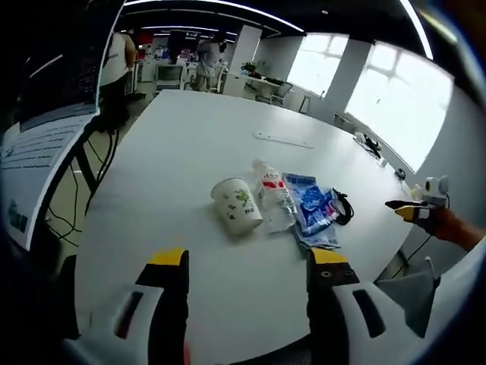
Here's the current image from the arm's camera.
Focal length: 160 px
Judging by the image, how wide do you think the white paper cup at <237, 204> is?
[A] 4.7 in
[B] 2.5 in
B
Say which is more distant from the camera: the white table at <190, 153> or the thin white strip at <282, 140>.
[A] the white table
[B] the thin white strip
B
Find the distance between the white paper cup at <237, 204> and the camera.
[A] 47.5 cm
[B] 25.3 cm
B
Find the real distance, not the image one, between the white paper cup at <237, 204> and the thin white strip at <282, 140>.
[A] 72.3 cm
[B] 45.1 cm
B
